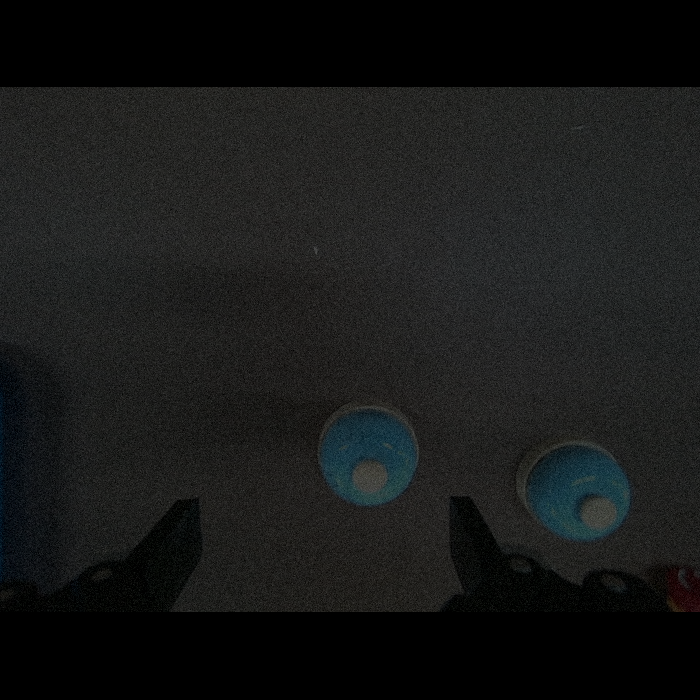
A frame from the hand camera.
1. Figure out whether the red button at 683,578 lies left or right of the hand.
Right.
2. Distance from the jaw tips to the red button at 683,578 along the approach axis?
About 102 millimetres.
